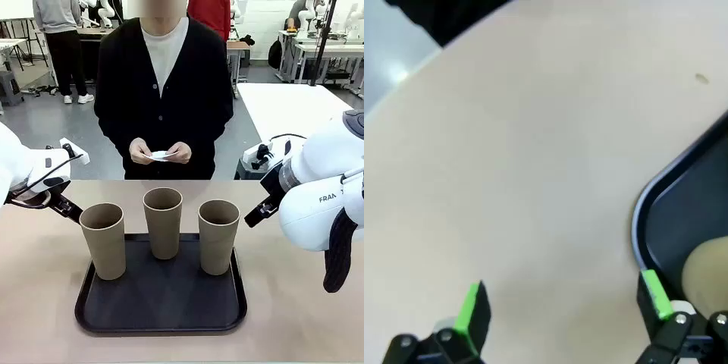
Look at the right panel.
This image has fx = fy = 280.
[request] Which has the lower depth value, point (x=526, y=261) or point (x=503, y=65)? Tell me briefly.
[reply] point (x=526, y=261)
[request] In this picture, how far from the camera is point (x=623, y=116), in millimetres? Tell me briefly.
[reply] About 250mm.
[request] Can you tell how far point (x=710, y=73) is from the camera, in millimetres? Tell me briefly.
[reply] It's about 243mm away.
